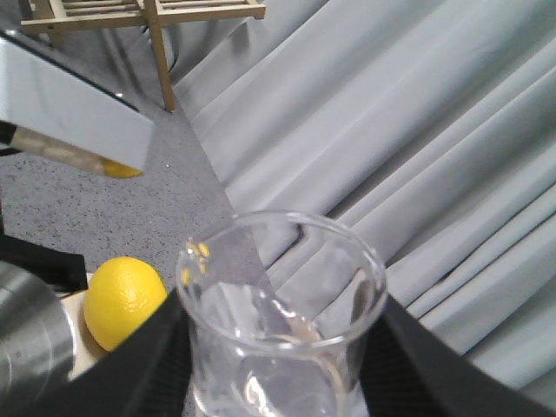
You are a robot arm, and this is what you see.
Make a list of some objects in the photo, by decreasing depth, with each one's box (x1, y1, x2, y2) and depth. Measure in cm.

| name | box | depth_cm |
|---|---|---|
| gray curtain | [167, 0, 556, 409] | 65.5 |
| yellow lemon | [83, 257, 167, 351] | 34.1 |
| yellow lemon | [103, 158, 142, 179] | 16.0 |
| metal cylinder | [0, 261, 75, 412] | 13.7 |

